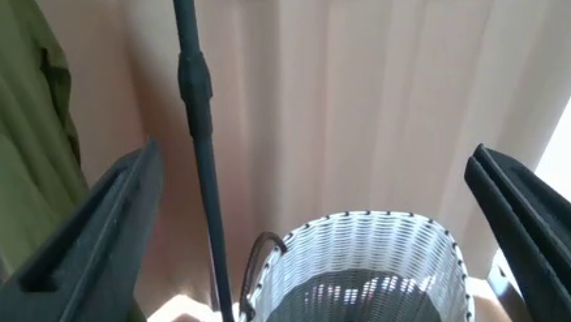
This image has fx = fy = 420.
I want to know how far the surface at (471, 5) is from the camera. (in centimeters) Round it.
72cm from the camera.
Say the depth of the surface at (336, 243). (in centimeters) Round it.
Maybe 74cm.
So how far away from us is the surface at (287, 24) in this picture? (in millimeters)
653mm, roughly.
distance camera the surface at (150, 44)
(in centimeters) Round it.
Roughly 63cm.
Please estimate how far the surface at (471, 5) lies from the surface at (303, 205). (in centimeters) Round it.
That's roughly 48cm.
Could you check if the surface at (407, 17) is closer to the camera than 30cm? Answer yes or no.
No
